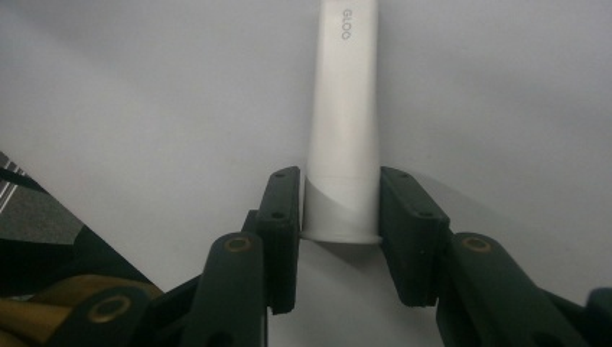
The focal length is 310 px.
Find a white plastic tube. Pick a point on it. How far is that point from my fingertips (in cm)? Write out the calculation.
Where the fingertips would meet: pixel (331, 191), depth ≈ 11.2 cm
White plastic tube: pixel (342, 169), depth ≈ 8.2 cm
Forward = object depth − fingertip depth = 8.2 − 11.2 = -3.0 cm
Right of the fingertips ≈ 0.1 cm
Down from the fingertips ≈ -0.7 cm
Straight-line distance = √(forward² + right² + down²) = √((-3.0)² + 0.1² + (-0.7)²) = 3.1 cm
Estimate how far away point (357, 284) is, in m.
0.109
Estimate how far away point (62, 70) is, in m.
0.147
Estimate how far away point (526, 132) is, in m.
0.104
